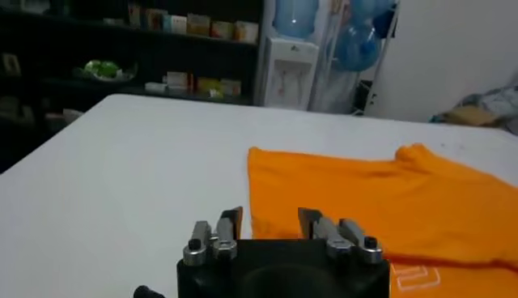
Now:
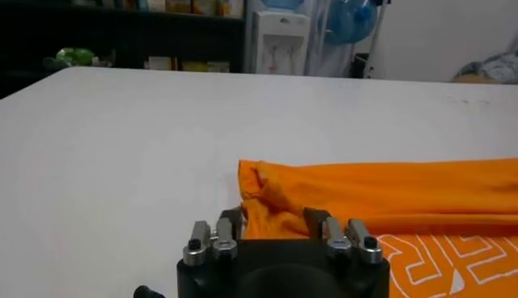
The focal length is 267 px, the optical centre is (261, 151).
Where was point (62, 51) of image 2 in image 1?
[90, 63]
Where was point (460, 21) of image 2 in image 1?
[462, 56]
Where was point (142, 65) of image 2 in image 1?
[161, 80]
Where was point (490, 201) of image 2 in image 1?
[430, 235]
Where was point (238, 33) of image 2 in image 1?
[251, 57]
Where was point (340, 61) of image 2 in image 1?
[345, 87]
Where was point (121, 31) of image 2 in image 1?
[143, 47]
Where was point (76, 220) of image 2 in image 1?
[136, 229]
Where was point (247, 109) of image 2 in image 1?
[255, 144]
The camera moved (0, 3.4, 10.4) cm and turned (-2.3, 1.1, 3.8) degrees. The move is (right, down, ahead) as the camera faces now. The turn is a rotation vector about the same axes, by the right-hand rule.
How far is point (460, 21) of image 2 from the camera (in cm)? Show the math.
In image 1: (462, 56)
Lens distortion: small
With the camera's turn undone = (462, 56) rotated by (2.3, -1.1, -3.8) degrees = (450, 32)
Shift in y = 32 - 21 = 11 px
Pixels from centre = 32 - 151 = -119 px
Depth = (focal length * move down - pixels from centre * move ahead) / shift = (267 * 3.4 - (-119) * 10.4) / 11 = (907.8 - (-1237.6)) / 11 = 2145.4 / 11 = 195.0 cm
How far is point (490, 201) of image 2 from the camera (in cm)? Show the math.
In image 1: (430, 235)
Lens distortion: small
With the camera's turn undone = (430, 235) rotated by (2.3, -1.1, -3.8) degrees = (426, 212)
Shift in x = 426 - 490 = -64 px
Pixels from centre = 426 - 261 = 165 px
Depth = (focal length * move right - pixels from centre * move ahead) / shift = (267 * 0 - 165 * 10.4) / (-64) = (0 - 1716) / (-64) = -1716 / (-64) = 26.8 cm
